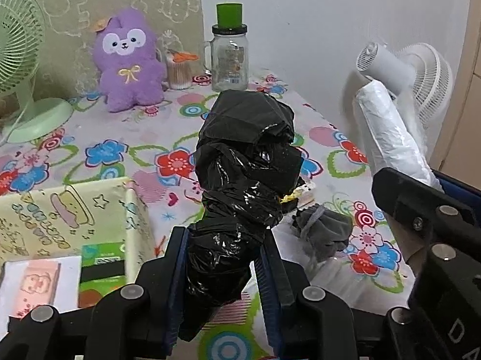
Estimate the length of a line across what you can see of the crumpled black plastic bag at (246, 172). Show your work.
True size ~ 8.2 cm
Edge pixels: (237, 299), (253, 91)
Size in pixels = sqrt((253 - 237)**2 + (299 - 91)**2) = 209 px
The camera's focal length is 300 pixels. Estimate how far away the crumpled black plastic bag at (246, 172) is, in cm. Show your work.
Depth = focal length * true size / size in pixels = 300 * 8.2 / 209 = 11.8 cm
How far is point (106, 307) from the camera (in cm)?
6.9
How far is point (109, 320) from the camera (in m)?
0.064
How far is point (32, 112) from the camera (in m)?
0.532
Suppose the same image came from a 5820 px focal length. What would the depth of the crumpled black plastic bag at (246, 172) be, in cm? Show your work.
Depth = focal length * true size / size in pixels = 5820 * 8.2 / 209 = 228.3 cm
